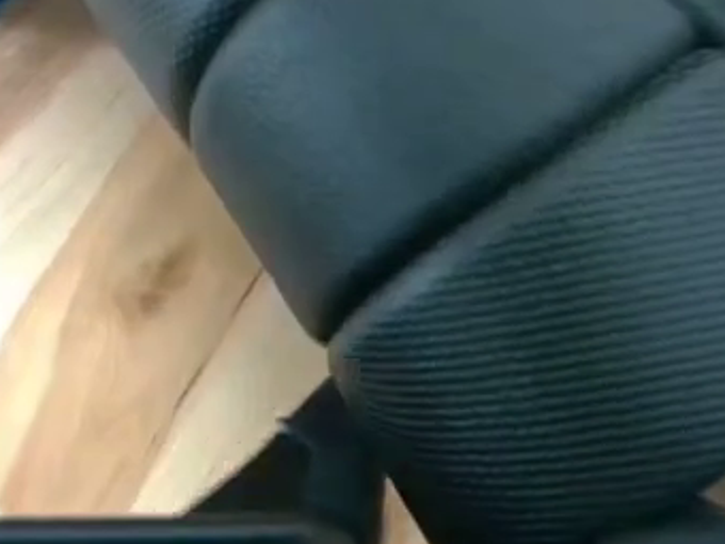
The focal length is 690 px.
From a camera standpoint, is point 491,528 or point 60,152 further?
point 60,152

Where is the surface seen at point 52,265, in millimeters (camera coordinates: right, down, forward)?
(-65, -1, 143)

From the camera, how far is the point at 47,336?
0.14 metres

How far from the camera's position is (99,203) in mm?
147

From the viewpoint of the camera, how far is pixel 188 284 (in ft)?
0.48

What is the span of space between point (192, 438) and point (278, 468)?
78 millimetres

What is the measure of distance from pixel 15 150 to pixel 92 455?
67 millimetres

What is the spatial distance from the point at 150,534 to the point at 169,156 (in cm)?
12.7

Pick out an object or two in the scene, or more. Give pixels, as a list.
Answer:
- black slide (517, 248)

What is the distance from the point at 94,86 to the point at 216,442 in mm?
83

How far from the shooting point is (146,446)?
0.14 metres

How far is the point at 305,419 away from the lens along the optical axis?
0.08m

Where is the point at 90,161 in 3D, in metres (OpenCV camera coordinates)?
(-0.059, -0.024, 0.149)

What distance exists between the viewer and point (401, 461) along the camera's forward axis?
2.53 inches

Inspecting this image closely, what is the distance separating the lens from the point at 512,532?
0.201ft

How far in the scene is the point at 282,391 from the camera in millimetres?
143

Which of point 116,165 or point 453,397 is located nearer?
point 453,397
